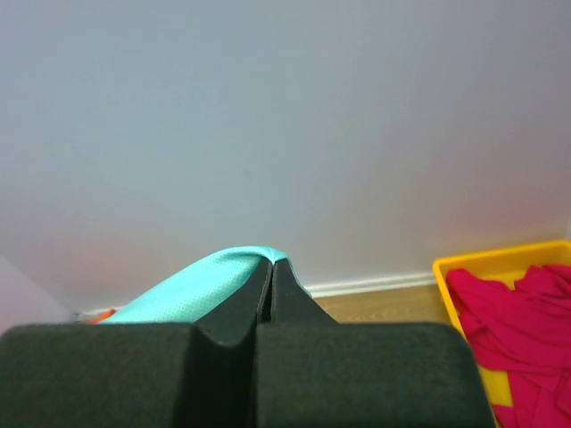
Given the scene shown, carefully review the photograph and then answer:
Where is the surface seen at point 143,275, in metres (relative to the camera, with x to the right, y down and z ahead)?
(-0.347, 0.144, 0.836)

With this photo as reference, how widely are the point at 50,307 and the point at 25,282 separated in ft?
0.313

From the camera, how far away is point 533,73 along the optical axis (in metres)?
0.460

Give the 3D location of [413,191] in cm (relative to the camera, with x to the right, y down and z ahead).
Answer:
(21.7, -4.3, 60.6)

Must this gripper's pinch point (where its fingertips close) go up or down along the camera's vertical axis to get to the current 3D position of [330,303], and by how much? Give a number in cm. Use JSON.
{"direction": "down", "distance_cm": 17.0}

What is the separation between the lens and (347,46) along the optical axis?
1.507ft

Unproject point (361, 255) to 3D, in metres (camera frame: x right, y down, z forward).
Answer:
(0.153, 0.082, 0.726)

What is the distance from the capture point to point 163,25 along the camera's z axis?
459mm

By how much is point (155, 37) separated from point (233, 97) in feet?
0.421

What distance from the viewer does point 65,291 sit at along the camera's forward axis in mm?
910

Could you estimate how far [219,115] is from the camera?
1.773 feet

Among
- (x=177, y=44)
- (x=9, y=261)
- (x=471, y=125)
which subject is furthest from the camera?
(x=9, y=261)

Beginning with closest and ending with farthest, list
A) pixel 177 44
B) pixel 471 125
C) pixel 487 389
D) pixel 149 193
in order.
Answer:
pixel 487 389 → pixel 177 44 → pixel 471 125 → pixel 149 193

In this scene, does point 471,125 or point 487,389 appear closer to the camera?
point 487,389

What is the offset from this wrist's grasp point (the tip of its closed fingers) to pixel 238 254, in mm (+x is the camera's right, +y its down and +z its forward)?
(-15, -3, 0)

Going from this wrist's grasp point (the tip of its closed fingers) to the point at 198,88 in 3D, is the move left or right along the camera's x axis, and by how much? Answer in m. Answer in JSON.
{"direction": "left", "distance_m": 0.126}

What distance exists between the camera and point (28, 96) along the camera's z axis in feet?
1.778

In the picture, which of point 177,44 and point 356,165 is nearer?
point 177,44

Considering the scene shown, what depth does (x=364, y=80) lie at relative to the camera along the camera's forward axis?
0.487m

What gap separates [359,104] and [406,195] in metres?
0.193

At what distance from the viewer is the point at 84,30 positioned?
0.471 meters

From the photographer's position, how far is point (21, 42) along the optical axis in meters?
0.488

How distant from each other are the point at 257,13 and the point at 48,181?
505mm

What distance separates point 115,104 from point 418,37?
1.478 ft

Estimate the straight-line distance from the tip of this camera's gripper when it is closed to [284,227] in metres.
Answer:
0.540

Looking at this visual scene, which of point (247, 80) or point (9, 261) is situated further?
point (9, 261)

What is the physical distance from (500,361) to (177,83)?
67.3 cm
